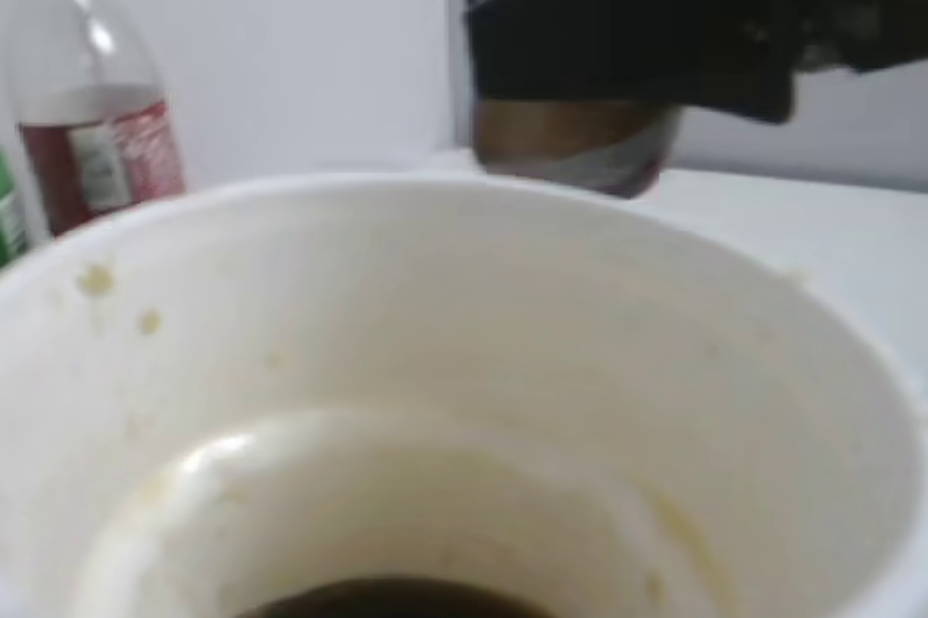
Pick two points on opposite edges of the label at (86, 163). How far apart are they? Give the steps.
Real span ≈ 5.6 cm
Edges: (38, 179), (172, 137)
Span in the image = sqrt((172 - 38)^2 + (179 - 137)^2) = 140 px
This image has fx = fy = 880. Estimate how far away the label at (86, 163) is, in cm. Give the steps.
Depth = focal length * real span / span in the image = 880 * 5.6 / 140 = 35.2 cm
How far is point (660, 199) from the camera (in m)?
0.638
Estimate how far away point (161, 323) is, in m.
0.084
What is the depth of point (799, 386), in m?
0.074
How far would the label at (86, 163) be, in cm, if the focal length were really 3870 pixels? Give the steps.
Depth = focal length * real span / span in the image = 3870 * 5.6 / 140 = 154.8 cm
